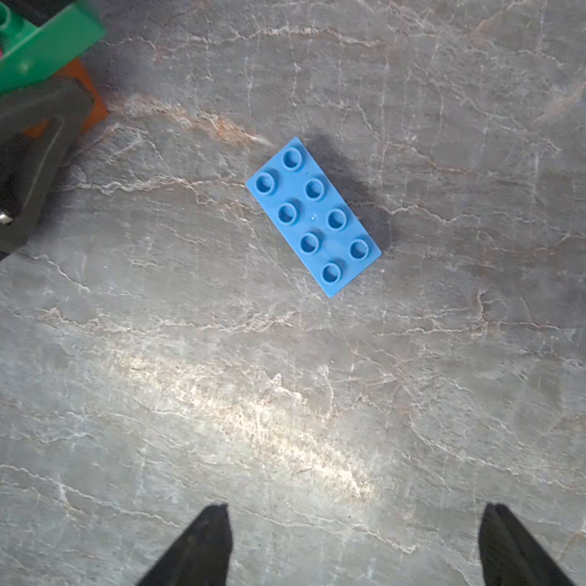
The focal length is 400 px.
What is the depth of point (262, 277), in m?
0.21
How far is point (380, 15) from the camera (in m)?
0.19
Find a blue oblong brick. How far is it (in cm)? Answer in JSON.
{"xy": [314, 215], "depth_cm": 18.4}
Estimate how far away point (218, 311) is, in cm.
21.0
